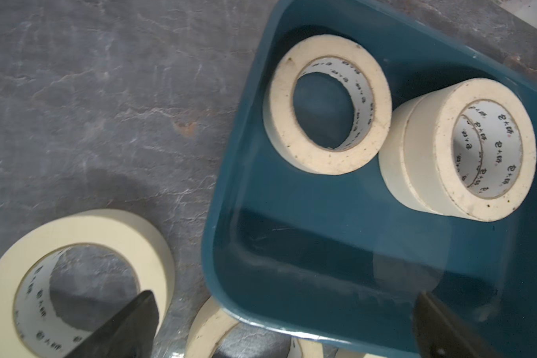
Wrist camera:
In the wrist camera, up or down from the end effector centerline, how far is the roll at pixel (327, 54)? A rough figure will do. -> Go 6 cm up.
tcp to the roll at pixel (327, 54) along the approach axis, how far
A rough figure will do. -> About 18 cm, forward only.
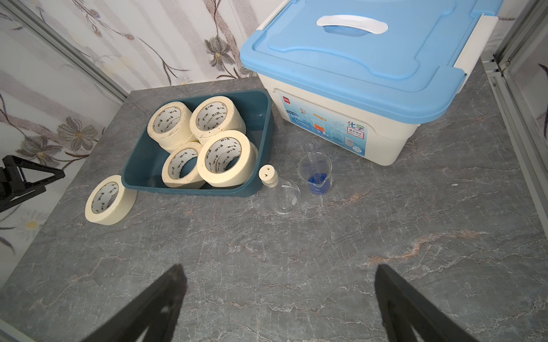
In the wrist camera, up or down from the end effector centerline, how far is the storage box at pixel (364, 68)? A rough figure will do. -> Go 8 cm up.
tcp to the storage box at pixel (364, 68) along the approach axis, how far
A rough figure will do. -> About 22 cm, forward only.
